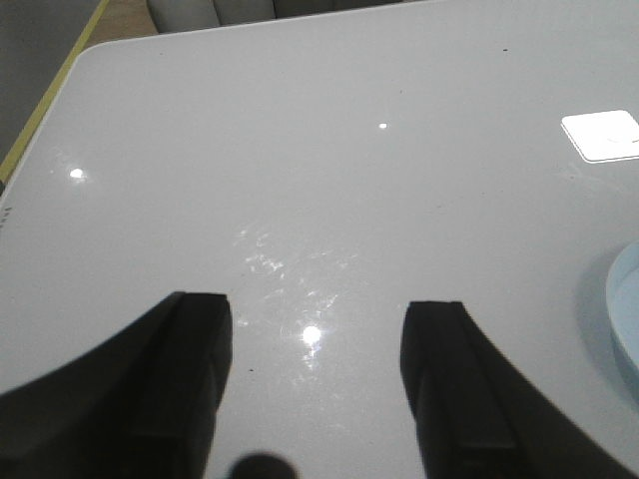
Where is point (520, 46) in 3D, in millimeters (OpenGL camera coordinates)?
(265, 226, -652)

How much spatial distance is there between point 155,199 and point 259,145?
0.430 feet

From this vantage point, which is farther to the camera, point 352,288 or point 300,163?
point 300,163

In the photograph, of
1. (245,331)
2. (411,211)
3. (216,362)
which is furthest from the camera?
(411,211)

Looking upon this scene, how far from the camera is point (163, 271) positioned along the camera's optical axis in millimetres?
454

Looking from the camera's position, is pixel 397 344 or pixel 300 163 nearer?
pixel 397 344

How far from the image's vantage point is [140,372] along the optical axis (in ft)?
0.28

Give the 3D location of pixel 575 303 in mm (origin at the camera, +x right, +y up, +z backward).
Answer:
(200, -68, -387)

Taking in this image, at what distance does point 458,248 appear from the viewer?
1.429ft

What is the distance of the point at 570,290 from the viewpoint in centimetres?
39.5

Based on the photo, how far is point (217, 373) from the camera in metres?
0.10

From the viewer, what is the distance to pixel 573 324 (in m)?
0.38

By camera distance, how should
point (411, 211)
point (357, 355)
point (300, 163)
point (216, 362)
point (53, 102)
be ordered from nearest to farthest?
point (216, 362)
point (357, 355)
point (411, 211)
point (300, 163)
point (53, 102)

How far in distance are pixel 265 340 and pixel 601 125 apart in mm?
418

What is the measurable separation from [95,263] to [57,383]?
43.2 centimetres

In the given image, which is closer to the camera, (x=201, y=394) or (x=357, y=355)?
(x=201, y=394)

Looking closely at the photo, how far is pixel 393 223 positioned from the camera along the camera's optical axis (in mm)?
464

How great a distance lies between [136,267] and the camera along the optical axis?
46.1cm

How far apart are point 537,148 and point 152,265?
40.5 cm

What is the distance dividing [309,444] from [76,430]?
0.986ft

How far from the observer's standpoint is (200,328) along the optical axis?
100mm

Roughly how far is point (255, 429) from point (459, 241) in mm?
233

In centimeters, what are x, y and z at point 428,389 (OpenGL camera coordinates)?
(2.0, -3.2, -9.1)
